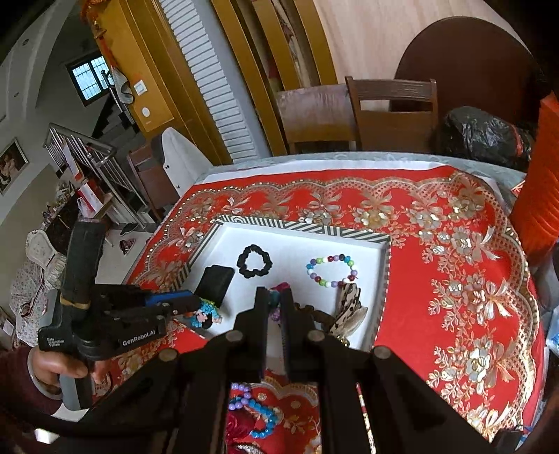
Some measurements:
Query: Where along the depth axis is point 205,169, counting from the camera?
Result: About 104.2 centimeters.
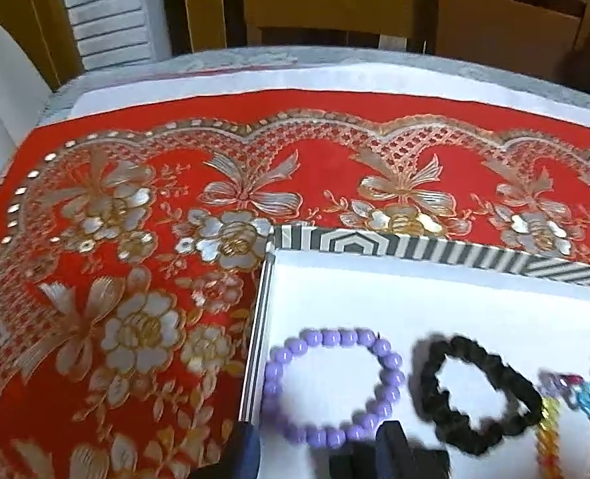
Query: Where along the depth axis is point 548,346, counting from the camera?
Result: About 20.7 centimeters.
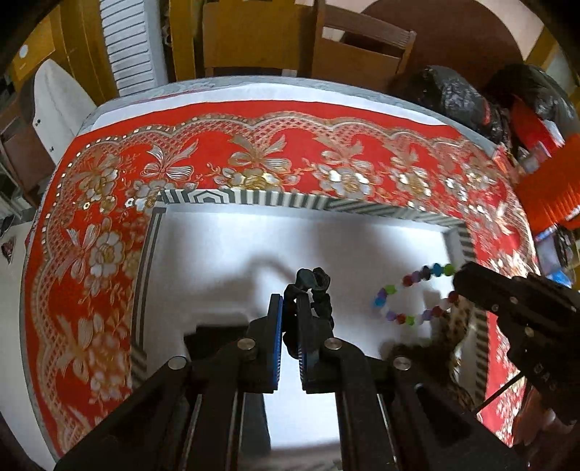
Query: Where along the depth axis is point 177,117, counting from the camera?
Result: About 25.4 centimeters.
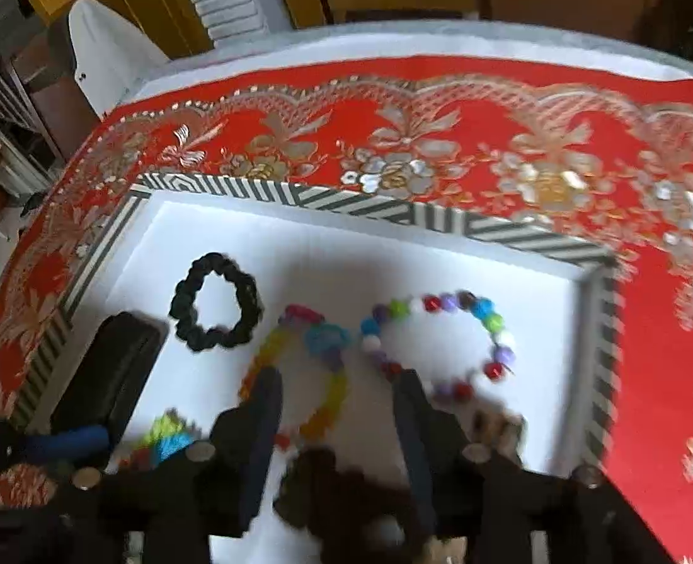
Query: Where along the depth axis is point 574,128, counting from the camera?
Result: About 24.7 centimeters.
